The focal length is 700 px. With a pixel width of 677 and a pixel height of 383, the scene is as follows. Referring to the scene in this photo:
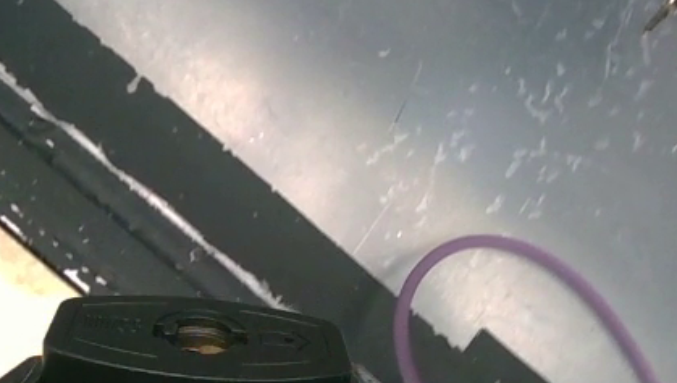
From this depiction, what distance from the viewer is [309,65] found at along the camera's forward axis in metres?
0.400

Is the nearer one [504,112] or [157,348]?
[157,348]

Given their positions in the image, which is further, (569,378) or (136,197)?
(569,378)

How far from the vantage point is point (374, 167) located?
0.399 metres

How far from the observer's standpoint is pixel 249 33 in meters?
0.395

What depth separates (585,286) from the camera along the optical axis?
0.414 meters

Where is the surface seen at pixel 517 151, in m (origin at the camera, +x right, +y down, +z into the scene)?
(0.099, -0.022, 0.418)

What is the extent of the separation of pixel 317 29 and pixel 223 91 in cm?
6.4

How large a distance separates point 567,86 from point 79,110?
278mm

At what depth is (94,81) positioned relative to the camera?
373 mm

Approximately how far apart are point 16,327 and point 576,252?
316 mm

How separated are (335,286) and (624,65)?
214mm

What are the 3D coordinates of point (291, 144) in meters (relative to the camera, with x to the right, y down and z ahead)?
(-0.027, -0.025, 0.391)

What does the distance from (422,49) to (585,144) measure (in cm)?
10.9

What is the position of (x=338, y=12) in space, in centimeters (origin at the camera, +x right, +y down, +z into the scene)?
(-0.2, -10.0, 40.8)

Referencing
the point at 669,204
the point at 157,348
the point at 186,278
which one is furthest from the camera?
the point at 669,204

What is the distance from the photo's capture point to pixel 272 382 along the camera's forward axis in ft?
0.379

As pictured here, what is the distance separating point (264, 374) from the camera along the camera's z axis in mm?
117

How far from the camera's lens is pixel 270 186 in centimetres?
38.5

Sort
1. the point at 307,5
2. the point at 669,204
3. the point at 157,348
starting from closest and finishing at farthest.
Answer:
the point at 157,348, the point at 307,5, the point at 669,204

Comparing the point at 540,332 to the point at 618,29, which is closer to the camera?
the point at 540,332

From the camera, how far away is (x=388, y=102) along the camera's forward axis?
16.00 inches

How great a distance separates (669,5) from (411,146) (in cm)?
17.7
